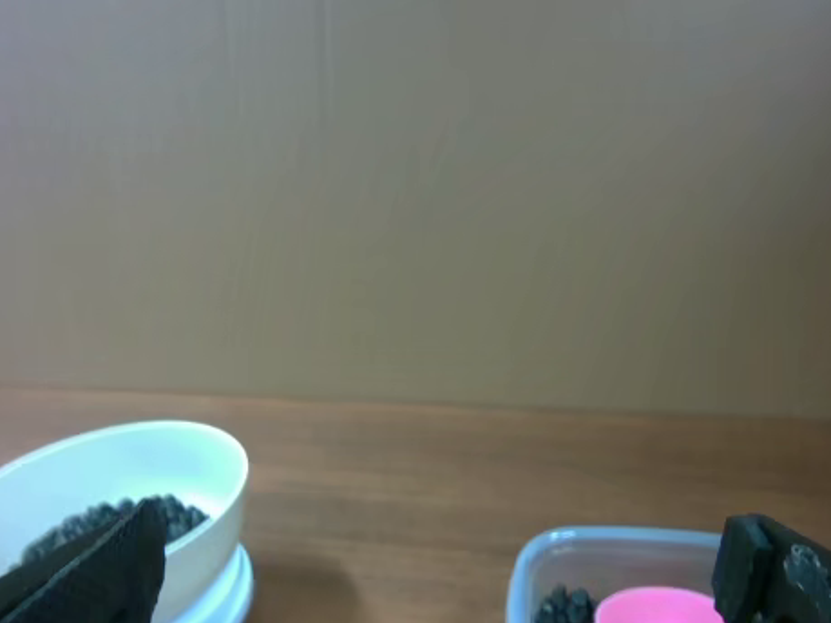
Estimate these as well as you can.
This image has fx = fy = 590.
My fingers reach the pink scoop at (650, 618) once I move 11.0 cm to the right, 20.9 cm down and 15.4 cm forward.
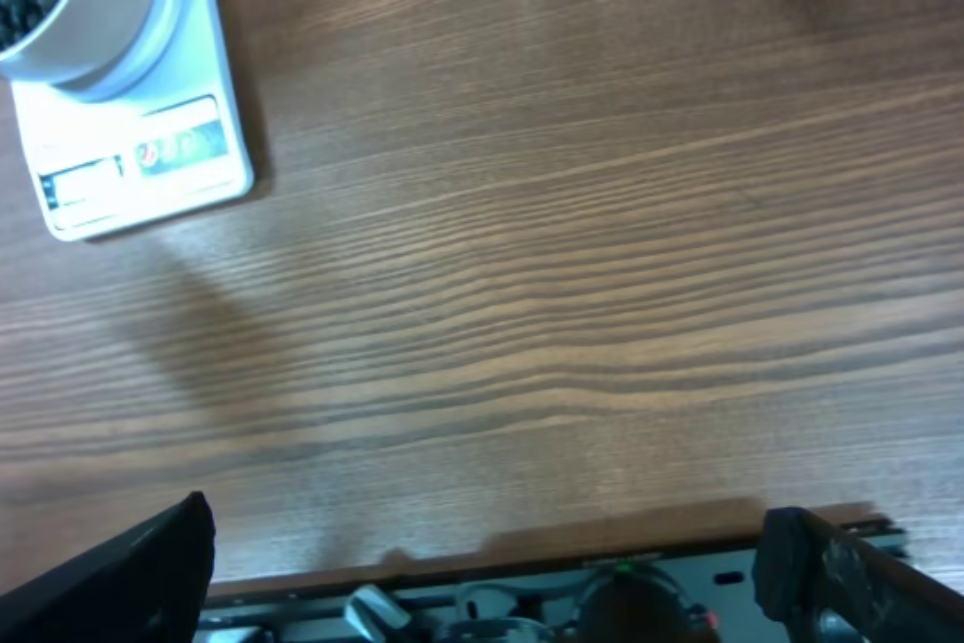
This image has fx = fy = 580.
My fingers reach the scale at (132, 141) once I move 23.5 cm to the left, 2.2 cm up and 31.0 cm forward.
